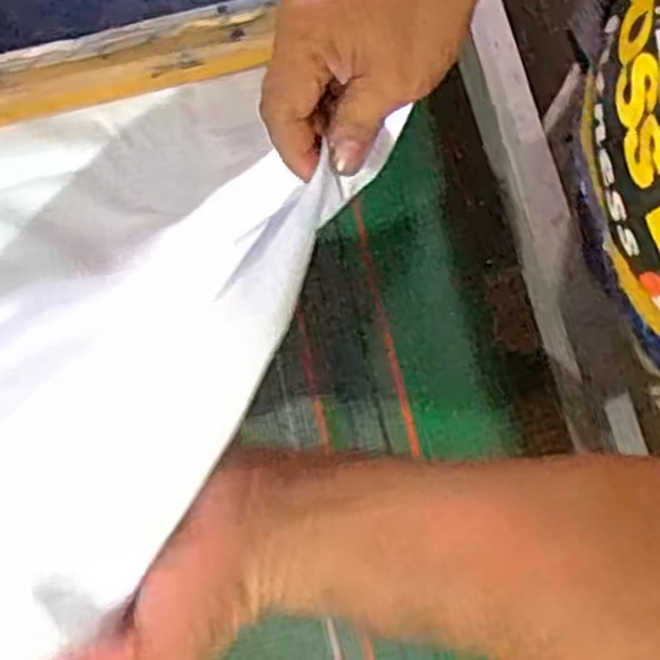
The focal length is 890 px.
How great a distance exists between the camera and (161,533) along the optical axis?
404 millimetres

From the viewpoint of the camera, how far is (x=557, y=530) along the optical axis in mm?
371

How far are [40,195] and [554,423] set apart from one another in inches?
12.78

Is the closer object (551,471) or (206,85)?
(551,471)

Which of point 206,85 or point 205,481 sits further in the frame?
point 206,85

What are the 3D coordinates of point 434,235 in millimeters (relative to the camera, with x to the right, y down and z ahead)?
(59, -55, 505)

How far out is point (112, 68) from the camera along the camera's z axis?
49.2cm

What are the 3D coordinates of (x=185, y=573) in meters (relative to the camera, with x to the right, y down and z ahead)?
(-0.060, 0.097, 0.400)

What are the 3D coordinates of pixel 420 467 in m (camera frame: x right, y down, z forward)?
(0.040, 0.057, 0.411)

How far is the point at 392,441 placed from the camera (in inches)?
19.85

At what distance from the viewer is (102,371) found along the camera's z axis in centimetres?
44.5

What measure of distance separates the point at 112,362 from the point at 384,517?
150mm

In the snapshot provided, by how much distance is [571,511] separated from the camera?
1.226ft

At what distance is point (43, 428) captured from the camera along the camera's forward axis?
0.445 m

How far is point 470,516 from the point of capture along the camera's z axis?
38.4 cm

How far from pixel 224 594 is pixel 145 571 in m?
0.035

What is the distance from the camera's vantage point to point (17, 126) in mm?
527

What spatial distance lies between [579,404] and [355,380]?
0.412 feet

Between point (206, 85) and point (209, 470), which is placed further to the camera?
point (206, 85)

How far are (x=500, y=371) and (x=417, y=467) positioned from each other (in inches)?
4.81

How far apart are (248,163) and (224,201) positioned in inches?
1.72
